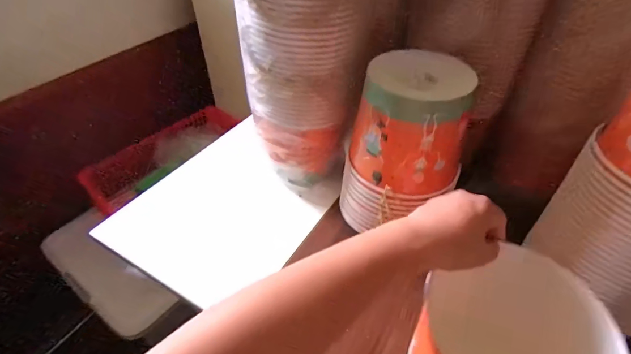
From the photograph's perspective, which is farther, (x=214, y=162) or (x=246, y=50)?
(x=214, y=162)

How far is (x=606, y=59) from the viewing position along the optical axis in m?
0.425

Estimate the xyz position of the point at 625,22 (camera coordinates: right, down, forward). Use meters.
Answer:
(0.353, -0.176, 0.402)

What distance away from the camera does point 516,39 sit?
464mm

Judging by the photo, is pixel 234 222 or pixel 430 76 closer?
pixel 430 76

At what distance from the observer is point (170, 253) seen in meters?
0.674

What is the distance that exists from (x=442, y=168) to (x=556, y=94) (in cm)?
18.6

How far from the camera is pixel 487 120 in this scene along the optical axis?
51.5 centimetres

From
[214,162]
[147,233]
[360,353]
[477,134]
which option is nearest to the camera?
[360,353]

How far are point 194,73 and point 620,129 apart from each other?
1100mm

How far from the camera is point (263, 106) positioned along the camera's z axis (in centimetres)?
52.2

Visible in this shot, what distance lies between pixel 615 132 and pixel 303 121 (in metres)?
0.369

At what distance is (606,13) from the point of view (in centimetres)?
40.4

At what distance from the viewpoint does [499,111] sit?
0.505 m

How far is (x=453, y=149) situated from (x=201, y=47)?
98.0 cm

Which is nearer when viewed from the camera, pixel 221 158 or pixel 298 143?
pixel 298 143

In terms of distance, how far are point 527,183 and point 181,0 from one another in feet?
3.755

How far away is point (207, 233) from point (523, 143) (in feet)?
1.941

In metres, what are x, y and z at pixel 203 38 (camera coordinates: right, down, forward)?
(-0.364, -0.450, 1.146)

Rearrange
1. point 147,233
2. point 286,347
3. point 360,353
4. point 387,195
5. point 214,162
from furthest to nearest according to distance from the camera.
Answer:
point 214,162, point 147,233, point 387,195, point 360,353, point 286,347

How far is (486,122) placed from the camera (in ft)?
1.697

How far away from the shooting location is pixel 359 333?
0.433m

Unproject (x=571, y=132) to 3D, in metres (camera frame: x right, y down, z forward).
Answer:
(0.342, -0.059, 0.471)
